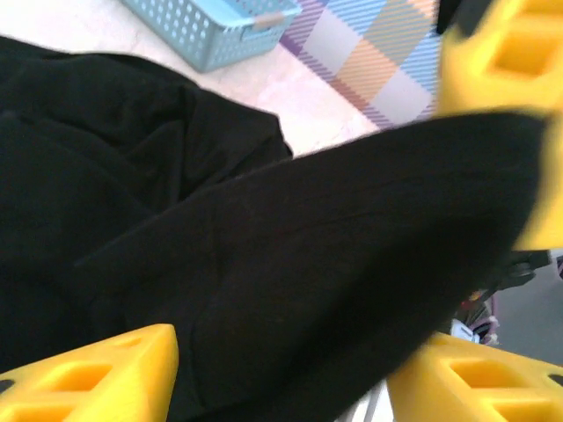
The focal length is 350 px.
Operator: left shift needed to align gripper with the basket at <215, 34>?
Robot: yes
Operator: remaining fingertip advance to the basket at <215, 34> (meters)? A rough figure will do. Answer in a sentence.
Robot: For the fingertips to be even with the basket at <215, 34>, the arm must advance 0.42 m.
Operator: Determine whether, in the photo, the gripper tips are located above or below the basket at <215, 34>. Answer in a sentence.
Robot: In the photo, the gripper tips are below the basket at <215, 34>.
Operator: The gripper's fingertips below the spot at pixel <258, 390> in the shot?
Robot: No.
